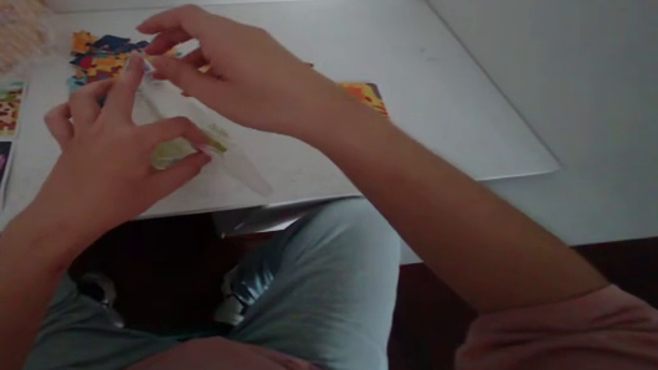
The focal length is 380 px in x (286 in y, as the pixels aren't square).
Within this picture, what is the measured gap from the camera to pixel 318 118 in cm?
23.8

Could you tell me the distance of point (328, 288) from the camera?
557 millimetres

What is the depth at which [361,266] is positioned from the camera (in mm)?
565

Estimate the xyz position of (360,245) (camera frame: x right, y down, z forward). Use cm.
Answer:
(3.3, 10.3, 57.7)

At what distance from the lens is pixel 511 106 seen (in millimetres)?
659

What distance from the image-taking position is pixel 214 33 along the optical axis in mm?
217

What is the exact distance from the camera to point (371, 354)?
0.556 metres

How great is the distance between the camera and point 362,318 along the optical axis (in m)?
0.552

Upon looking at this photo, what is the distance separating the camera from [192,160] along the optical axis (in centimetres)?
28.5

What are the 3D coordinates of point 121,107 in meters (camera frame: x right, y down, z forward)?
(-0.144, -0.073, 0.242)

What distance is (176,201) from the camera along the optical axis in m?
0.447

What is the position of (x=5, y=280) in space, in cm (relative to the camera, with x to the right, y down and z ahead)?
(-19.0, 8.1, 19.3)

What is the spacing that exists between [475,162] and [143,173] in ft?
1.629
